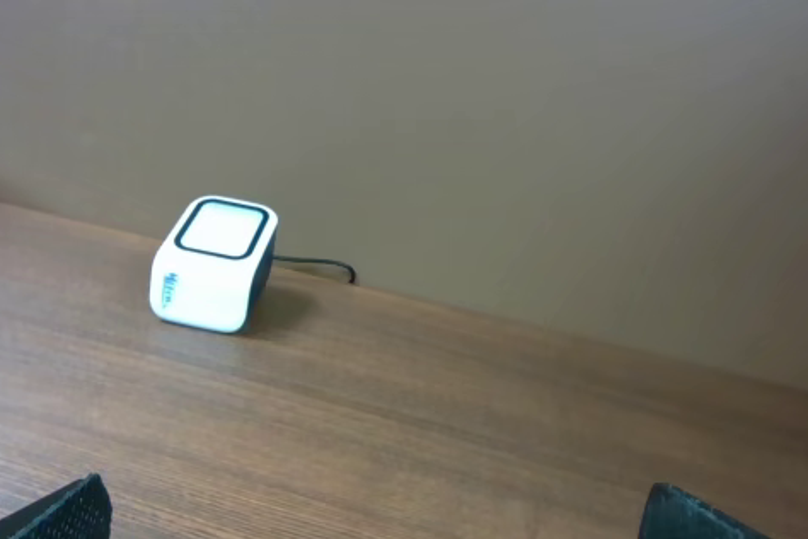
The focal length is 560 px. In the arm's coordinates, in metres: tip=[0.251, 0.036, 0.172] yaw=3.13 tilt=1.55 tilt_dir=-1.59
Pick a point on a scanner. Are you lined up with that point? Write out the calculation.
Scanner: pixel (213, 265)
Going straight down, the gripper lands: below the picture
Offset right in the picture ≈ -0.122 m
Offset up in the picture ≈ 0.377 m
Picture right, in the arm's axes = (cos(yaw), sin(yaw)) = (cos(3.13), sin(3.13)) = (-1.000, 0.012)
Picture up, in the arm's axes = (-sin(yaw), cos(yaw)) = (-0.012, -1.000)
Move = offset right × picture right + offset up × picture up = -0.122 × (-1.000, 0.012) + 0.377 × (-0.012, -1.000) = (0.117, -0.378) m
Goal = tip + move = (0.251, 0.036) + (0.117, -0.378) = (0.368, -0.342) m
Distance to move = √(0.117² + (-0.378)²) = 0.396 m
Lined up (within 0.02 m)? 0.396 ≥ 0.02, so no
